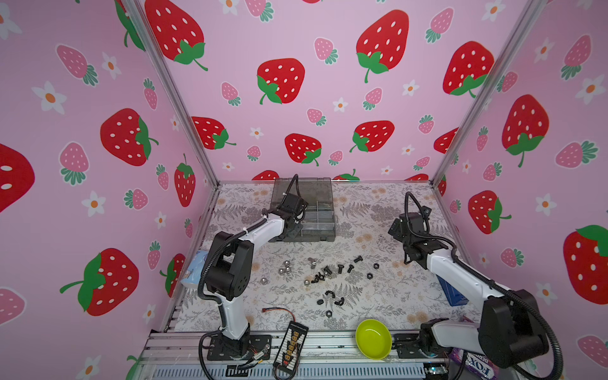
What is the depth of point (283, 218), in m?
0.690
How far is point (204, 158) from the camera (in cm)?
111.9
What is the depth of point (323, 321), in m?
0.805
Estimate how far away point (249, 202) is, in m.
1.151
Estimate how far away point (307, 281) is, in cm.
89.0
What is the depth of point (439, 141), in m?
1.098
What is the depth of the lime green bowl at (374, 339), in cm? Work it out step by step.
Endpoints: (355, 339), (392, 339)
Actual size ≈ 11.7 cm
Size in the image = 392 - 355 = 37 px
Focal length ≈ 230 px
Distance from the camera = focal length × actual size / size in the image = 230 × 11.7 / 37 = 72.7 cm
